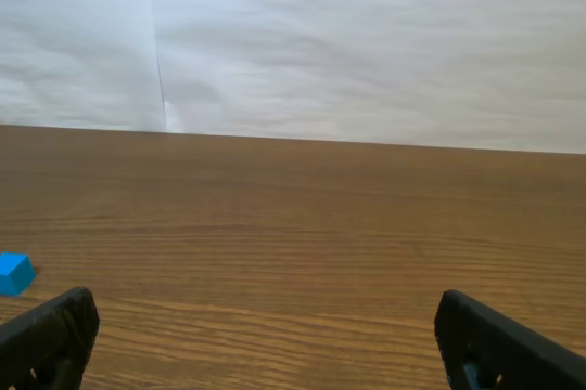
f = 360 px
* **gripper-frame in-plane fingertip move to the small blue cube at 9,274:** left by 22.6 cm, then down by 13.1 cm
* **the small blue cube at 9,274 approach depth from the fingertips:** 16.2 cm
